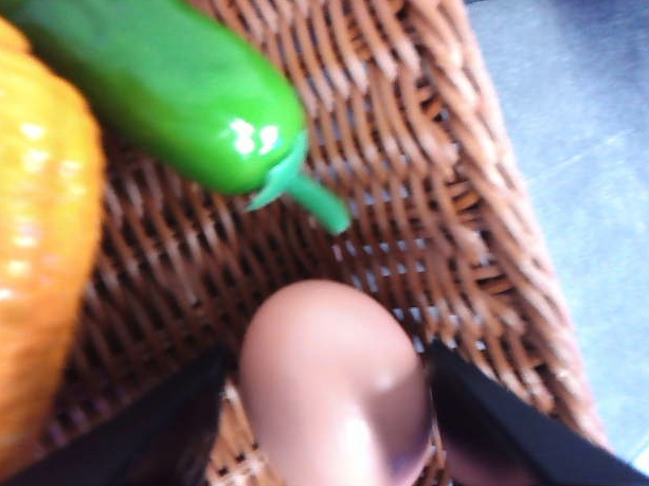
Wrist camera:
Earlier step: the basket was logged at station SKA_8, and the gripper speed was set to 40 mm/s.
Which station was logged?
The basket was logged at station SKA_8.
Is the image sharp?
No, it looks somewhat blurry, with bright glare in places.
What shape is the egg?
It is a smooth, rounded oval.
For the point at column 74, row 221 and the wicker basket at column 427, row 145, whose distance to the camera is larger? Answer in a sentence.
Of the point at column 74, row 221 and the wicker basket at column 427, row 145, the more distant from the viewpoint is the wicker basket at column 427, row 145.
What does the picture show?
A brown egg sits between two dark gripper fingers in a wicker basket, with a shiny green pepper and a bumpy orange-yellow item nearby.
